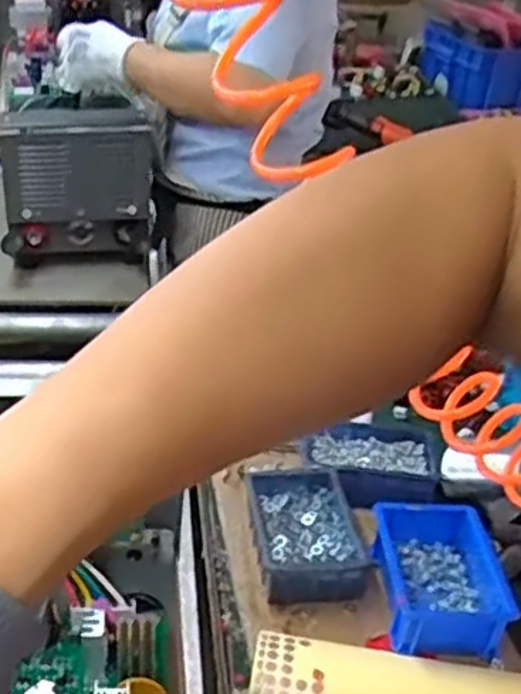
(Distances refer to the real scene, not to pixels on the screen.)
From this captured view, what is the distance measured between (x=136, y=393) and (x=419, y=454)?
741 millimetres

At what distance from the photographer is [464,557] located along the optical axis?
2.637 feet

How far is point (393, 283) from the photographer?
253 mm

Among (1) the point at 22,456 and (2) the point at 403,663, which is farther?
(2) the point at 403,663

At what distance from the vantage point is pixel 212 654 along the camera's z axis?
2.365ft

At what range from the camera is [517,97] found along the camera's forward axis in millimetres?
2685

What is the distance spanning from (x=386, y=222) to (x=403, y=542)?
0.626 meters

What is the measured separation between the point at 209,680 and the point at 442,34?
2340mm

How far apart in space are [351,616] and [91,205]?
2.816 feet

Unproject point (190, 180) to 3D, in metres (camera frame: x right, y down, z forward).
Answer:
(-0.117, -0.267, 1.404)

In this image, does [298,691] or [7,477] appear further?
[298,691]

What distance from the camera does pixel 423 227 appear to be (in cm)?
25.5

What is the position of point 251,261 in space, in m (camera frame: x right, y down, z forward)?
(-0.003, -0.023, 0.242)

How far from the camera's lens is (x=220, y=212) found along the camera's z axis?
1369 mm

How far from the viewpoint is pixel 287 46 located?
1.290 metres

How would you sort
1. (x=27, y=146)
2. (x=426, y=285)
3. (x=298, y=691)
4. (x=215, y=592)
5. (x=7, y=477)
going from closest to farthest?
(x=7, y=477) → (x=426, y=285) → (x=298, y=691) → (x=215, y=592) → (x=27, y=146)

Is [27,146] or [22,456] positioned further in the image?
[27,146]

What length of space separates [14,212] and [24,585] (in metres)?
1.255

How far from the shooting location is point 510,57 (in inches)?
100.04

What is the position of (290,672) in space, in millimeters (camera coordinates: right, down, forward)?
(25, 270, 677)

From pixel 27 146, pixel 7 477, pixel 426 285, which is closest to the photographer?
pixel 7 477

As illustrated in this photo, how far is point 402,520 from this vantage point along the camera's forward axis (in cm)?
83.3

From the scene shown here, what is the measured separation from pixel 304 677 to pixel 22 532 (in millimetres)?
537
